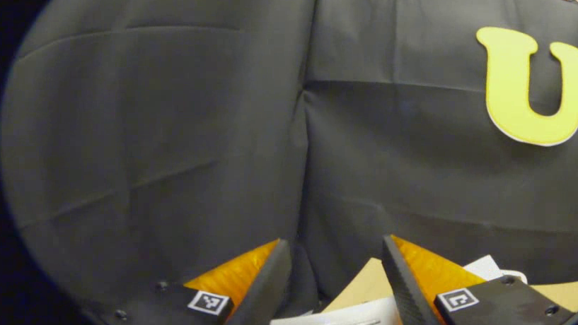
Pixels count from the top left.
Q1. Less than 100 cm between the lens and the spot at (248, 153)? Answer yes or no.
A1. Yes.

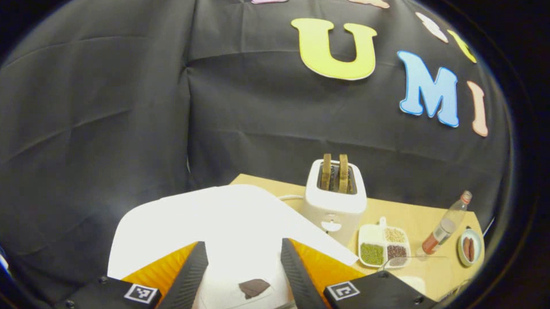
Q2. Less than 50 cm between the lens and the spot at (234, 77)? Answer yes or no.
A2. No.

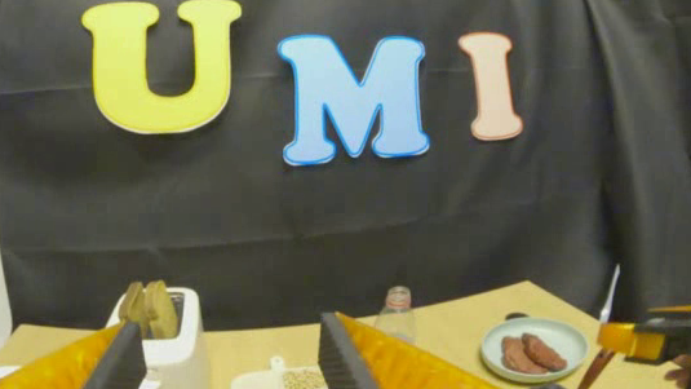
Q3. Less than 50 cm between the lens and the spot at (208, 286)? Answer yes or no.
A3. No.

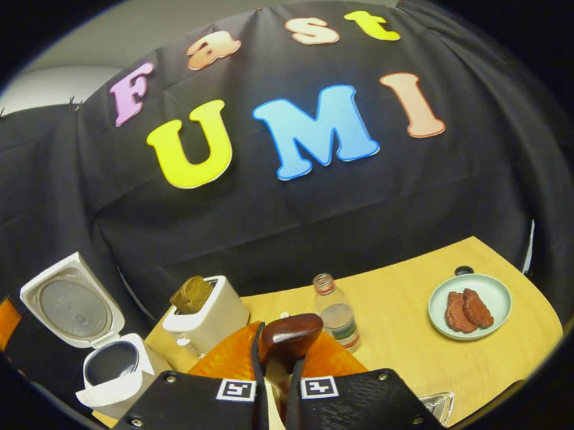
Q4. Less than 63 cm between the lens and the wooden table at (415, 359)? Answer yes or no.
A4. Yes.

